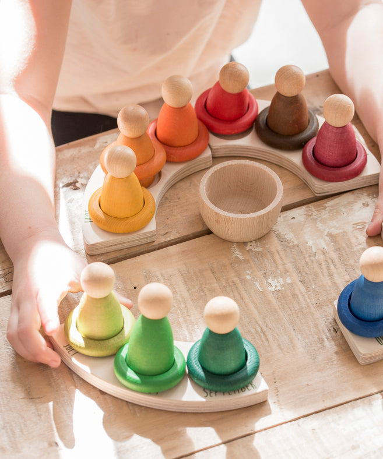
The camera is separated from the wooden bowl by 68.4 cm.
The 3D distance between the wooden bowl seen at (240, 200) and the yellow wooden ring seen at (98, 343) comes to 17.9 cm.
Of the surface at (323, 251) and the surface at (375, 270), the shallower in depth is the surface at (375, 270).
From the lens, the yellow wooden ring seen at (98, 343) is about 58.2 cm away.
